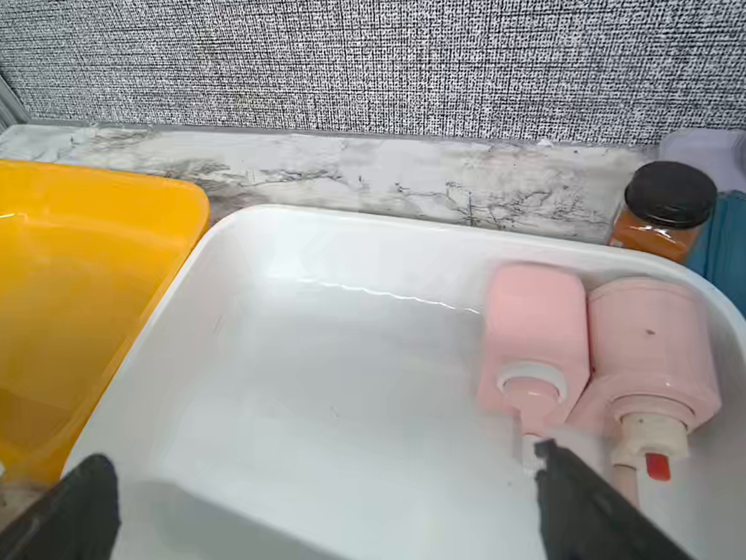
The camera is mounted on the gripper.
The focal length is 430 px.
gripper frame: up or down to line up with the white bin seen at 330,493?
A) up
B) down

B

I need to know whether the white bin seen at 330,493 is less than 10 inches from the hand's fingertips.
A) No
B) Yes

B

